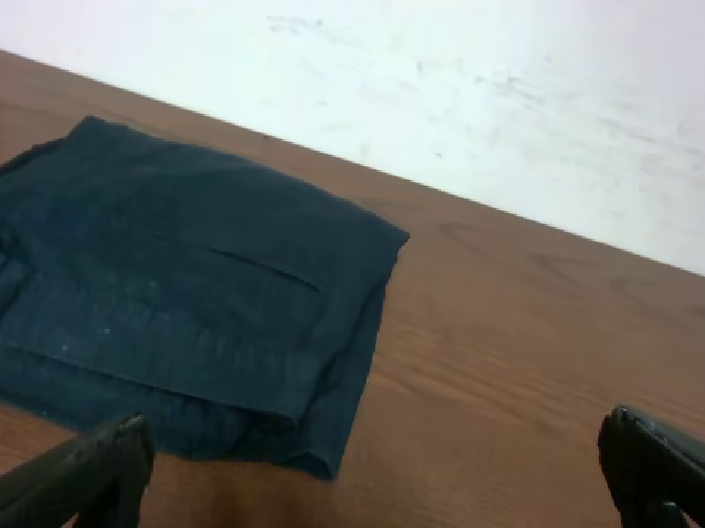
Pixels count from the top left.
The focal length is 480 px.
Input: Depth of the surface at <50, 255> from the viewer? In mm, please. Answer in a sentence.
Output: The surface at <50, 255> has a depth from the camera of 268 mm.
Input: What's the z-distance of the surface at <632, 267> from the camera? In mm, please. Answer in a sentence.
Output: The surface at <632, 267> has a depth from the camera of 550 mm.
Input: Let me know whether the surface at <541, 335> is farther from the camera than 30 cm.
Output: Yes
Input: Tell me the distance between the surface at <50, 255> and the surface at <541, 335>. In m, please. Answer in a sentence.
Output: The straight-line distance between the surface at <50, 255> and the surface at <541, 335> is 0.356 m.
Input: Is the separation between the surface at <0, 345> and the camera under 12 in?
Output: Yes
